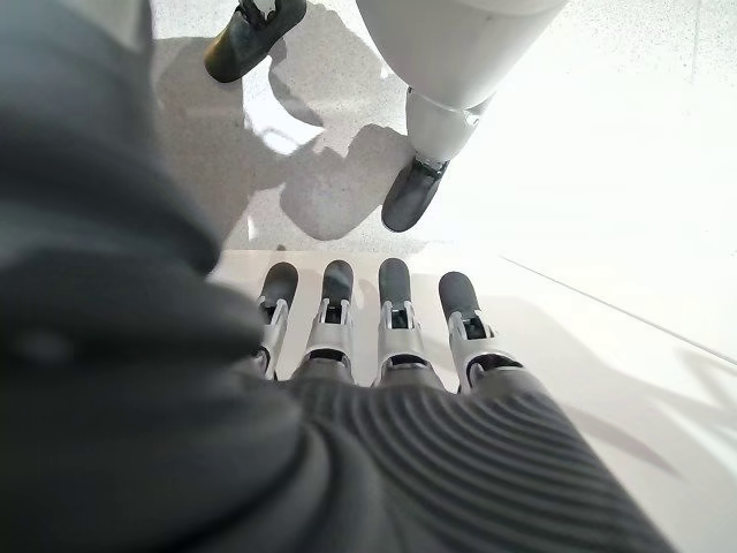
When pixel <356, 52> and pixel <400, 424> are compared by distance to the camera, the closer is pixel <400, 424>.
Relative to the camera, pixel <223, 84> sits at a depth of 57.0cm.
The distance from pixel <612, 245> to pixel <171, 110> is 75.9cm.
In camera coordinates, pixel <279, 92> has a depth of 56.1cm.
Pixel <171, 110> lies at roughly 58.9cm from the camera.
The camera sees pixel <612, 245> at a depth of 54.8cm.
